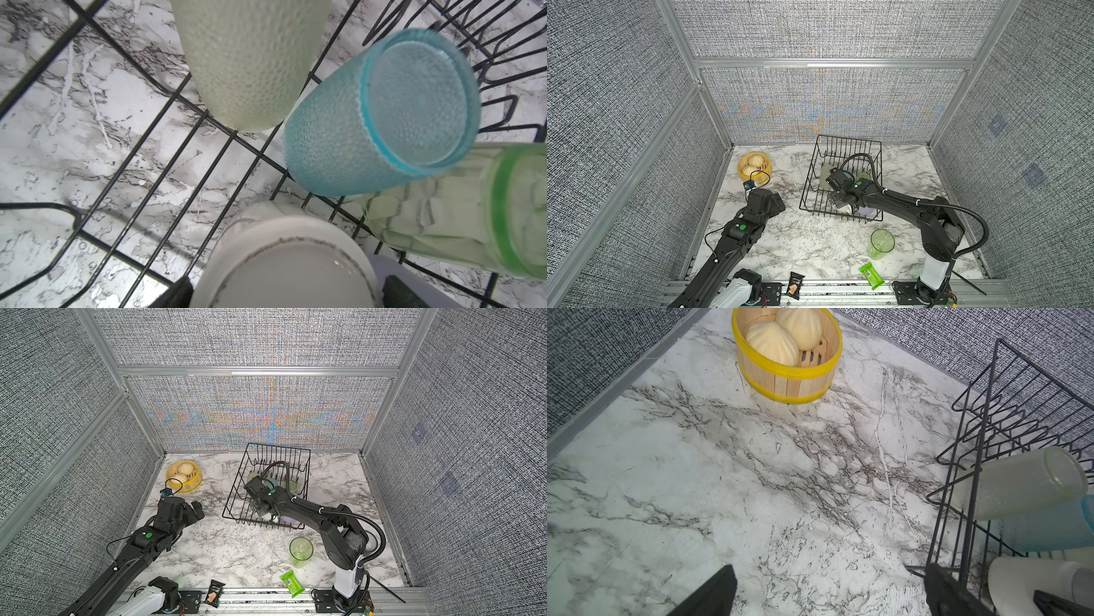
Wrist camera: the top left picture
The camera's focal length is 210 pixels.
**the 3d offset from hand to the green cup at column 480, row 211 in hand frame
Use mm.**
right by 90; up by 29; forward by 15

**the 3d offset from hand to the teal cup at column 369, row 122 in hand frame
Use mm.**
right by 31; up by 69; forward by 13

